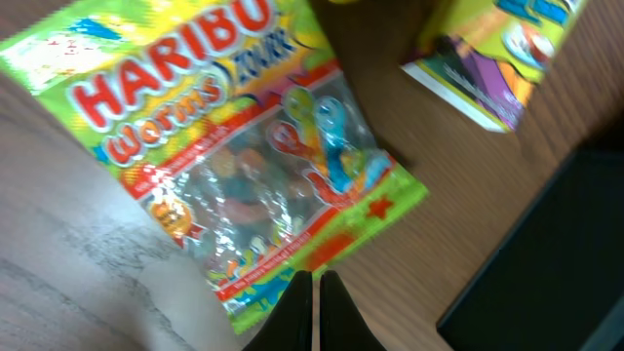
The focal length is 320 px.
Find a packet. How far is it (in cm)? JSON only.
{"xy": [193, 88], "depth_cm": 15.6}
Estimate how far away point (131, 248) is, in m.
0.182
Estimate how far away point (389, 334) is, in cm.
24.0
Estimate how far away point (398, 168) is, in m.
0.189
